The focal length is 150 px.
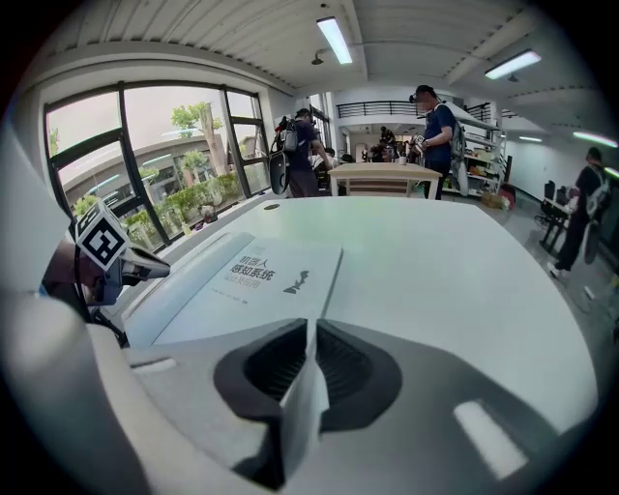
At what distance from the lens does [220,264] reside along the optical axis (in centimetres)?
22.5

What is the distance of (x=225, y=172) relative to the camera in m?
2.199

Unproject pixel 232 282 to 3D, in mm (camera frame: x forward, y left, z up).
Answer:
(190, 113, -50)

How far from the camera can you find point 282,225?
0.343m

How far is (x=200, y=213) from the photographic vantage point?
190.8 cm

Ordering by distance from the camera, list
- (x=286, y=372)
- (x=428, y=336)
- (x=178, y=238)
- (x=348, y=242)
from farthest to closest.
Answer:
(x=178, y=238) > (x=348, y=242) > (x=428, y=336) > (x=286, y=372)

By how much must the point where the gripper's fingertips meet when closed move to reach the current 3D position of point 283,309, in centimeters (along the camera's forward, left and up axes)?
(4.1, 2.3, -1.3)

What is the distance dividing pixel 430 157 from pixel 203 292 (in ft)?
6.300

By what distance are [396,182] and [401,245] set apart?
347.7 centimetres

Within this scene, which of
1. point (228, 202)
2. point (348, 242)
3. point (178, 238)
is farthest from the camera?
point (228, 202)

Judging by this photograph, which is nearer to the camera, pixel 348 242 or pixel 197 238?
pixel 348 242

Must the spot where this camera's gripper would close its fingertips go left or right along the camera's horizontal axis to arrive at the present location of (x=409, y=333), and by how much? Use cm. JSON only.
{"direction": "right", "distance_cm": 9.9}

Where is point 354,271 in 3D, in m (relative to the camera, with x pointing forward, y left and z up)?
(0.190, -0.057, -0.031)

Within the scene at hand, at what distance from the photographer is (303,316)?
139 mm

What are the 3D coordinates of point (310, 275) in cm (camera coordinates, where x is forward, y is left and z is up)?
(18.7, 0.1, -3.5)

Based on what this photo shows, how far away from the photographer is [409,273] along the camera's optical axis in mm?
170

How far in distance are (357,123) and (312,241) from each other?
26.486ft

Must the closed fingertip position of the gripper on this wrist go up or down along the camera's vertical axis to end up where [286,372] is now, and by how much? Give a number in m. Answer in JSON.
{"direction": "down", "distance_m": 0.031}

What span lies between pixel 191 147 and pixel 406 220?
9.096ft

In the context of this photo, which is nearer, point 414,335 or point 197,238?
point 414,335

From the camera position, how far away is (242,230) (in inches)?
14.20

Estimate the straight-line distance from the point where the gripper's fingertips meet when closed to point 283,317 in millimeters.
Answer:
43

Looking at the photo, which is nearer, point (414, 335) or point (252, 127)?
point (414, 335)

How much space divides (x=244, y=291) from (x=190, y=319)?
8.2 centimetres

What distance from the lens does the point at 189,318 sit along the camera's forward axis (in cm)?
14.3

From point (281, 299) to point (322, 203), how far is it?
1.144ft

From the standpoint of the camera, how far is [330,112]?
522.3cm
